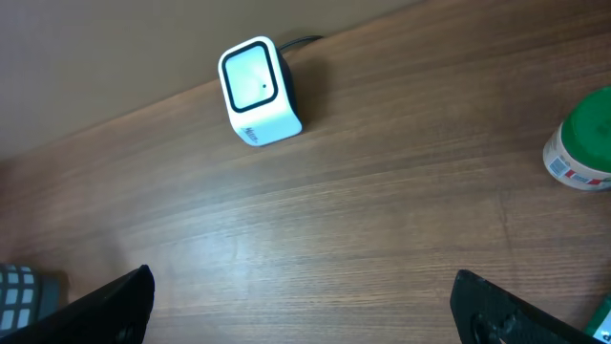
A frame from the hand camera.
In the photo, the green-lidded jar at 578,147 is found to the right of the gripper.
The depth of the green-lidded jar at 578,147 is 24 centimetres.
